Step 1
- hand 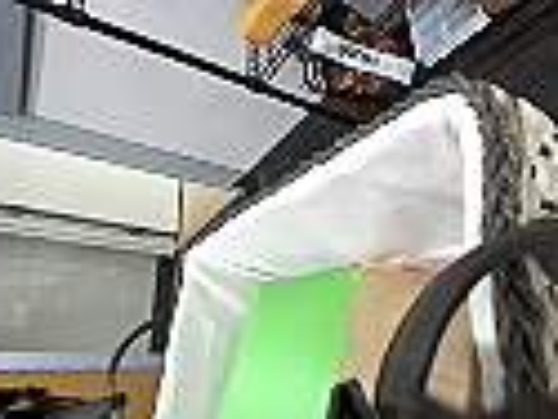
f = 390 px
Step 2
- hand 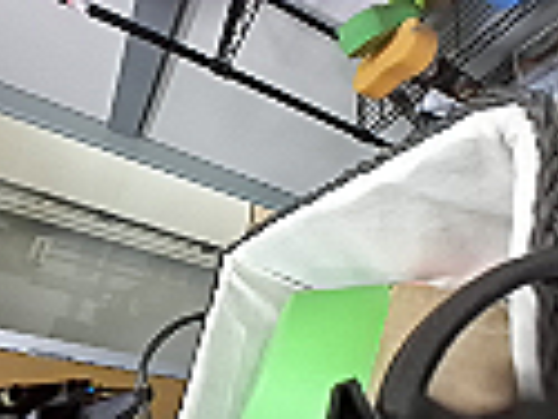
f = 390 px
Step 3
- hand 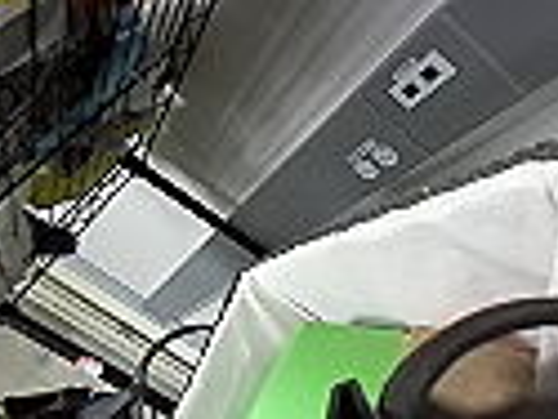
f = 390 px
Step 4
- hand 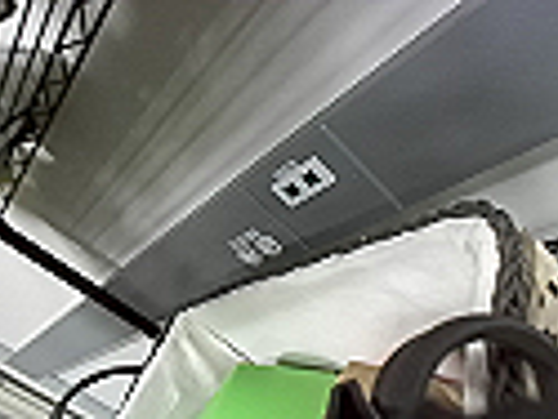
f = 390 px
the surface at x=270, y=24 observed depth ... 1 foot
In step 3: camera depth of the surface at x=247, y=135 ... 2 feet
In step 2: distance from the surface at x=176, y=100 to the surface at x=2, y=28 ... 2 feet
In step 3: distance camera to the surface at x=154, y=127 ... 2 feet
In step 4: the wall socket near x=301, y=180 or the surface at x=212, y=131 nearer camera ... the wall socket near x=301, y=180
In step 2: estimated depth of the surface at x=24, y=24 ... 4 feet
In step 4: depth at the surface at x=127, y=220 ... 2 feet
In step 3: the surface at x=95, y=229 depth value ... 4 feet
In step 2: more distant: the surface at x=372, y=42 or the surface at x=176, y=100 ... the surface at x=176, y=100
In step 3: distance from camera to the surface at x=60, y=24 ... 1 foot
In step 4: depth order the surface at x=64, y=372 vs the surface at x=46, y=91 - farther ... the surface at x=64, y=372
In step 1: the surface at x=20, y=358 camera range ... 4 feet
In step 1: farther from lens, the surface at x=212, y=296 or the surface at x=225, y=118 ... the surface at x=225, y=118
